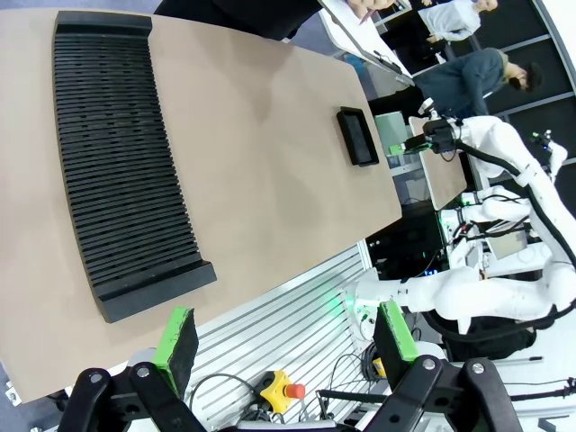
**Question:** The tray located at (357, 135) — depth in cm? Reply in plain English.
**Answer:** The tray located at (357, 135) has a depth from the camera of 98.8 centimetres.

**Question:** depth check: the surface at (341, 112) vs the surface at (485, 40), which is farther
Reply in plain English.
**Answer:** For the surface at (341, 112) versus the surface at (485, 40), the deeper object is the surface at (485, 40).

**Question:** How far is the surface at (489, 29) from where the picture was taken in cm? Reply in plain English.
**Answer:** The estimated depth of the surface at (489, 29) from the camera is 334.6 centimetres.

